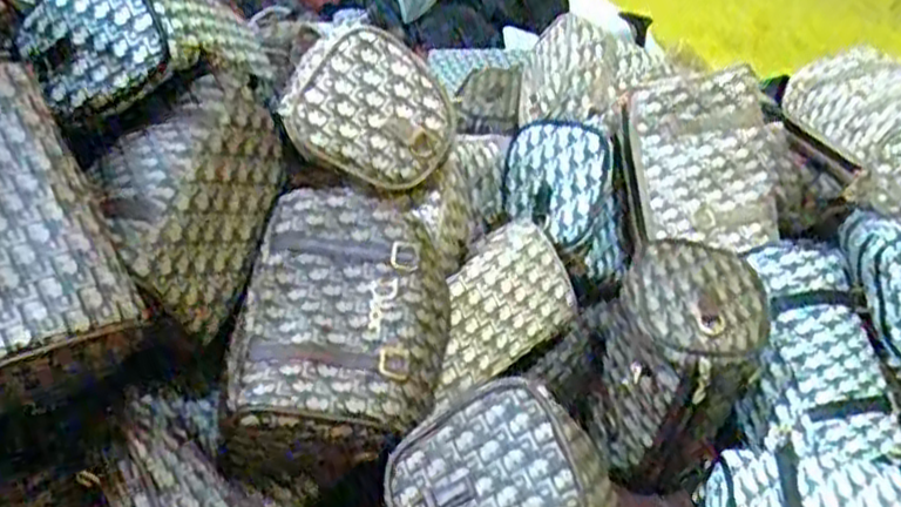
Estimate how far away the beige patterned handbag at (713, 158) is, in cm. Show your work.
Endpoints: (736, 65), (736, 252)
Real size ≈ 19.9 cm
Apparent size = 252 - 65 = 187 px
Focal length ≈ 870 px
Distance from the camera = focal length * real size / apparent size = 870 * 19.9 / 187 = 92.6 cm
